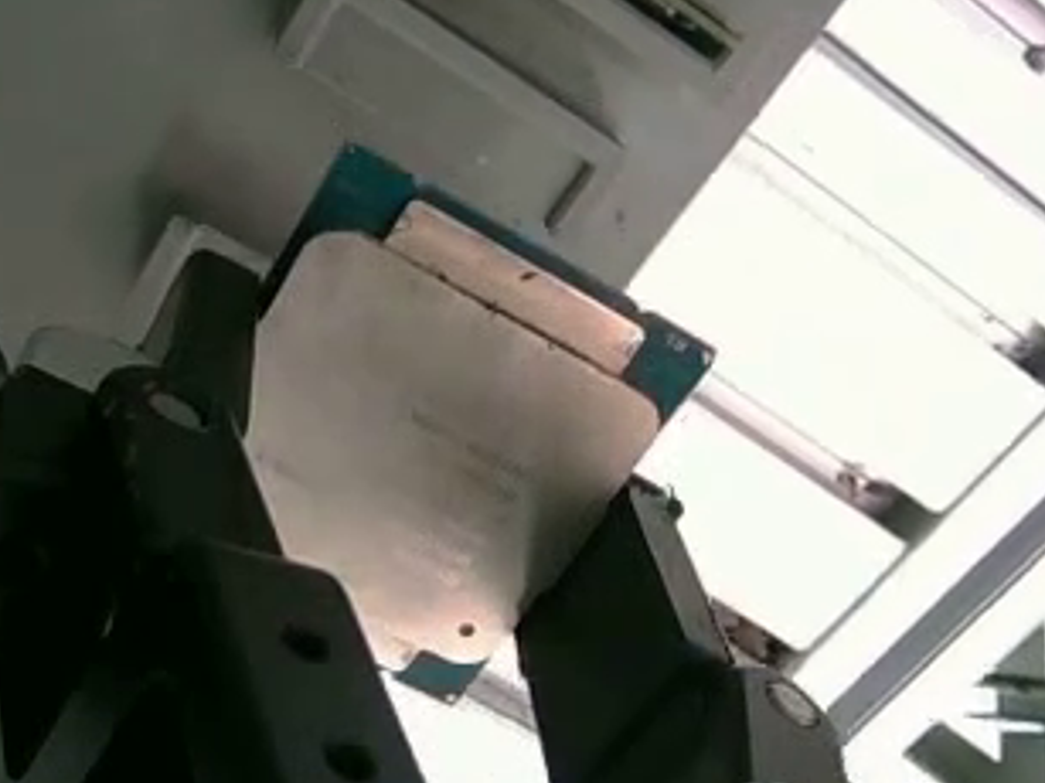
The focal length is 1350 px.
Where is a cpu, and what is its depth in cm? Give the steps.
Location: (454, 417)
Opposite edges: (252, 334), (586, 531)
Size in the image = √((586 − 252)² + (531 − 334)²) = 388 px
Physical size ≈ 4.3 cm
Depth = focal length × physical size / size in the image = 1350 × 4.3 / 388 = 15.0 cm
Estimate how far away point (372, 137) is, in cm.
21.6
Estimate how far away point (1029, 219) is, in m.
0.242
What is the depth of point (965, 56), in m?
0.229
